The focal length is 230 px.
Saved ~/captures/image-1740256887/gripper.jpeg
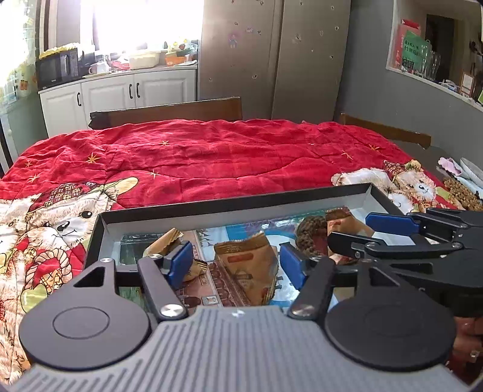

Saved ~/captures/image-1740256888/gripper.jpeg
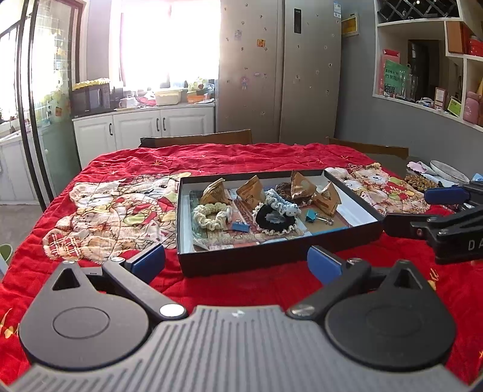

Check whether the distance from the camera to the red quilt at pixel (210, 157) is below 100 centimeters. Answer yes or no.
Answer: Yes.
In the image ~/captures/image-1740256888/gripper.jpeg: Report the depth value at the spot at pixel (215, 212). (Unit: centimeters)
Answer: 37.8 centimeters.
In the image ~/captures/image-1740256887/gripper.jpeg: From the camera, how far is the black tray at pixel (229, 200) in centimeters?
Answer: 21.5 centimeters.
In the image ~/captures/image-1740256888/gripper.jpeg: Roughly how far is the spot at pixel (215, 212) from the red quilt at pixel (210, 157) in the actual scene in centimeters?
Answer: 28.0 centimeters.
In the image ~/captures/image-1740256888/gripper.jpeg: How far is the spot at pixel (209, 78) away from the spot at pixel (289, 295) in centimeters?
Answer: 212.4 centimeters.
